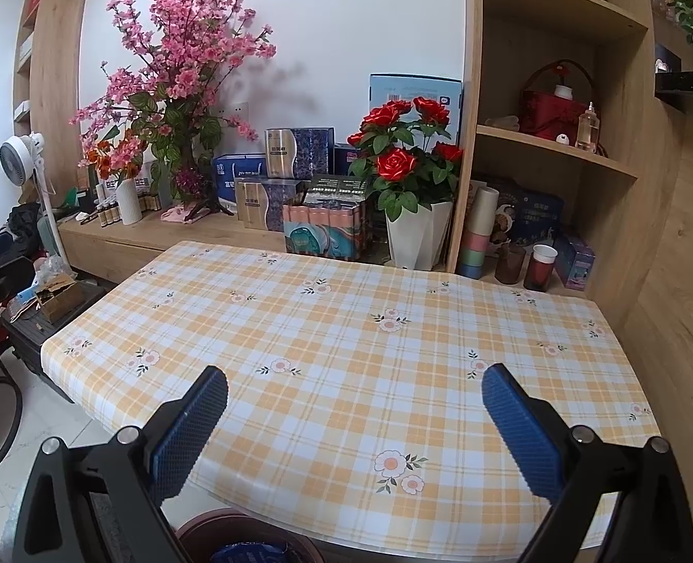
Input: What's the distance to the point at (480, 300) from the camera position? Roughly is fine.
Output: It's 64 cm away.
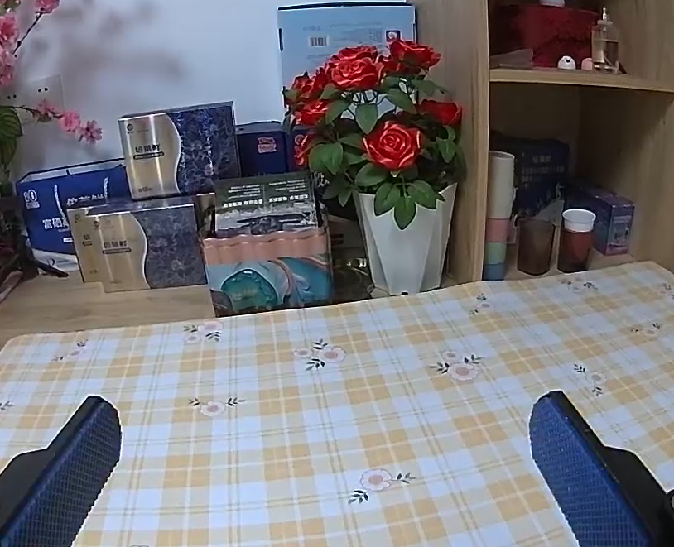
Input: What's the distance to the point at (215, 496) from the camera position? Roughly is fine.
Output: It's 46 cm away.
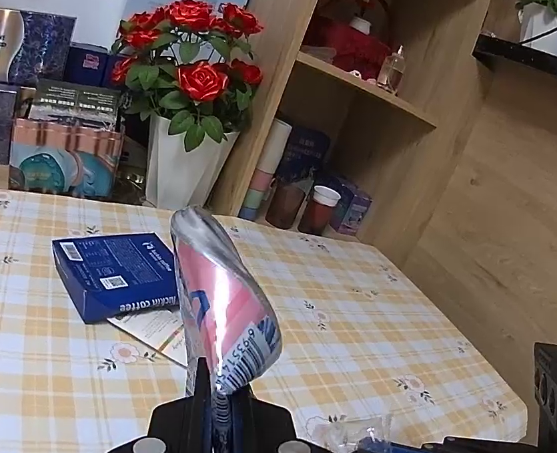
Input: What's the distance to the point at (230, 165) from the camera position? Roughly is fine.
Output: It's 84 cm away.
